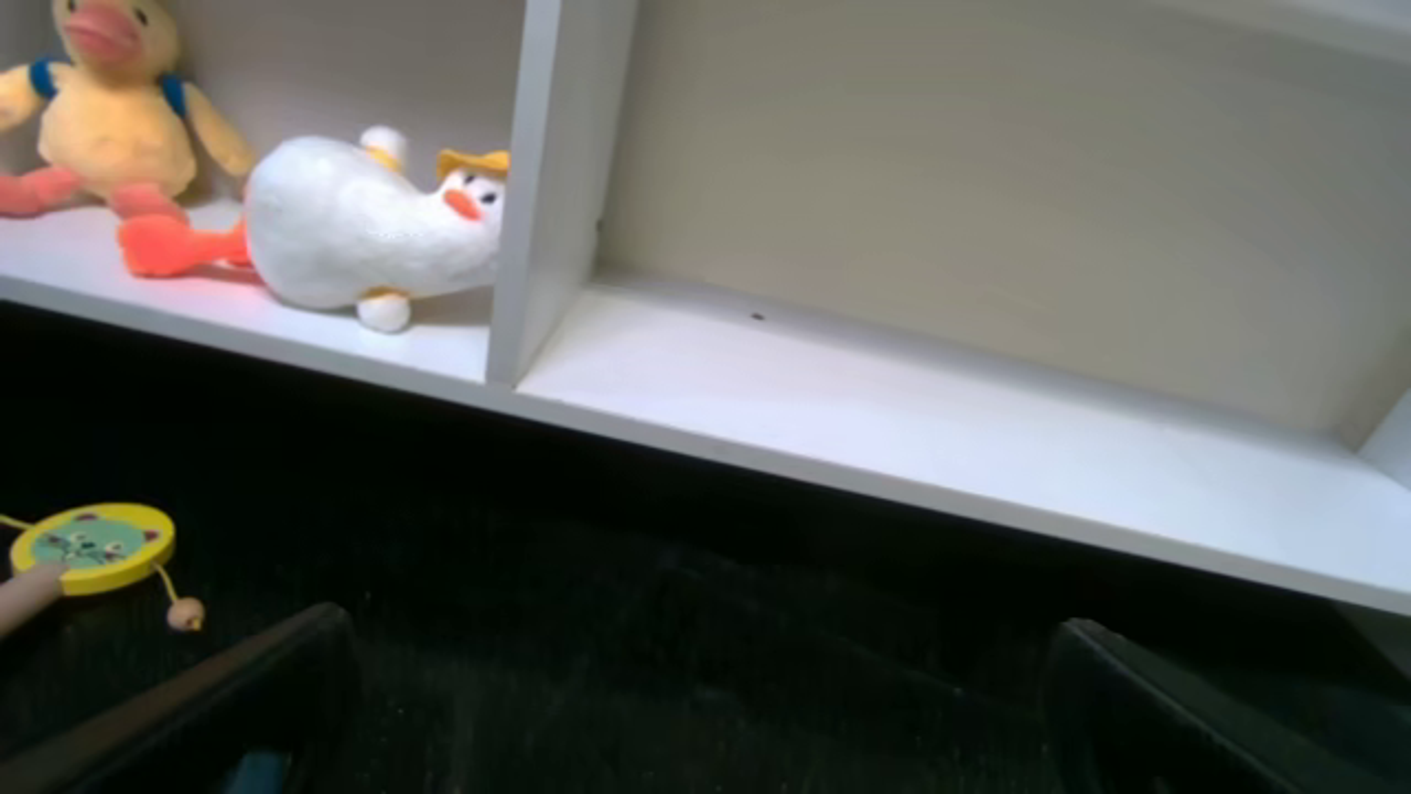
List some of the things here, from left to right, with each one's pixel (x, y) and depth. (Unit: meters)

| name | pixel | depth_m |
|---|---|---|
| white shelf | [69, 261] | 0.314 |
| yellow rattle drum | [109, 548] | 0.285 |
| yellow plush duck | [115, 115] | 0.364 |
| white plush duck | [329, 223] | 0.306 |
| white shelf | [900, 420] | 0.373 |

